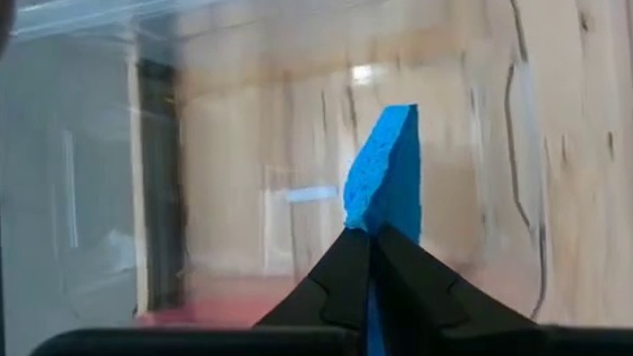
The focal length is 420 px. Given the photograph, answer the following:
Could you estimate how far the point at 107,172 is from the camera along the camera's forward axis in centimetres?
35.3

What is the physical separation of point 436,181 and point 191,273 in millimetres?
201

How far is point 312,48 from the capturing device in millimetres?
308

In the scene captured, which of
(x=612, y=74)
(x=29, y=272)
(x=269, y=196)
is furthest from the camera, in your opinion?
(x=29, y=272)

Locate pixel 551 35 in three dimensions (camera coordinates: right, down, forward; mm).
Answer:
(149, -90, 258)

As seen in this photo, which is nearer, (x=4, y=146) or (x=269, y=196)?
(x=269, y=196)

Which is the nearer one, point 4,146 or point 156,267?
point 156,267

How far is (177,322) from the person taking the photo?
32.9 centimetres

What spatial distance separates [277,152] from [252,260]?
3.27 inches

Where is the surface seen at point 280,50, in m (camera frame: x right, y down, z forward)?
(-0.027, -0.096, 0.315)

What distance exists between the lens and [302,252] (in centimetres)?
30.8

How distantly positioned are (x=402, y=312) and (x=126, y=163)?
0.318m

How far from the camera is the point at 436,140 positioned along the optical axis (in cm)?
27.9

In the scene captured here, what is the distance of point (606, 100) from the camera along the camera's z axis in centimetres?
24.7

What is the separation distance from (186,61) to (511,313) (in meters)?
0.329

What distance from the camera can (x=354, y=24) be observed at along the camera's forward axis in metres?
0.298

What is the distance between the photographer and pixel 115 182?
34.9 centimetres

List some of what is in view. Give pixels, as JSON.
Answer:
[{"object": "blue sponge", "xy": [381, 163]}]
